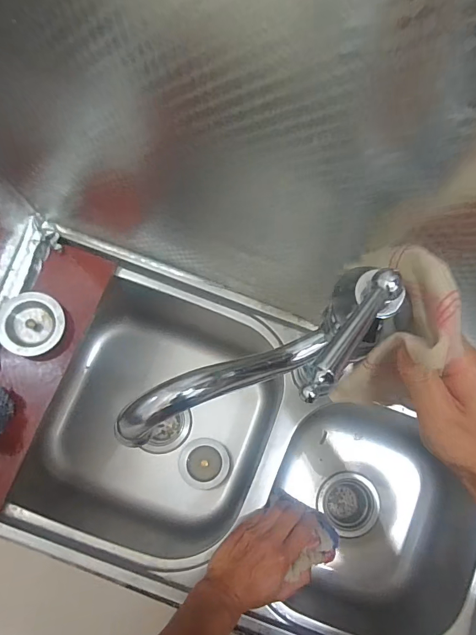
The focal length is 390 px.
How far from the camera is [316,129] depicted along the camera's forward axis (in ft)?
2.413

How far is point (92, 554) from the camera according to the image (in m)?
0.466

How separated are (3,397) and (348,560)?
0.581 meters

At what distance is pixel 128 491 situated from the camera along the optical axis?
0.643 m

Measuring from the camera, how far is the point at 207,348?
76.4cm

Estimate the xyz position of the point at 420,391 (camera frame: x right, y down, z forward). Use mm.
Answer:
(134, 55, 273)

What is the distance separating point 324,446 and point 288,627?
0.294 m

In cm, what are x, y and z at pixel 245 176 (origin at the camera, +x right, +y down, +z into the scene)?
(1.7, -24.0, 76.7)

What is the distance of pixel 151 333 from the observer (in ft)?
2.502

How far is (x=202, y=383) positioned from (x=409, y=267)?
176 millimetres

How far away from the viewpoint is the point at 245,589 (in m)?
0.403

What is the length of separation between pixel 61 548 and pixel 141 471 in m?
0.213

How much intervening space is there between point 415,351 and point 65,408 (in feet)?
2.068

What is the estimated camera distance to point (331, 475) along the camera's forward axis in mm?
646

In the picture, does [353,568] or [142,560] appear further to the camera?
[353,568]

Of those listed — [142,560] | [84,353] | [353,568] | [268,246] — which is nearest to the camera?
[142,560]

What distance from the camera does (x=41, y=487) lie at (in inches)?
25.22

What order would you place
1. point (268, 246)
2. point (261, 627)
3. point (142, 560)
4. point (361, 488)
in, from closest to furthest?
point (261, 627)
point (142, 560)
point (361, 488)
point (268, 246)

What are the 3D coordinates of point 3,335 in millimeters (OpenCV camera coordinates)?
(-307, 32, 548)

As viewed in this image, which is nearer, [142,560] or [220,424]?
[142,560]

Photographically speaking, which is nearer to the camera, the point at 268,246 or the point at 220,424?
the point at 220,424

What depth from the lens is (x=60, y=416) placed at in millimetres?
694

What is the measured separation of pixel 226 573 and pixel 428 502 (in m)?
0.378
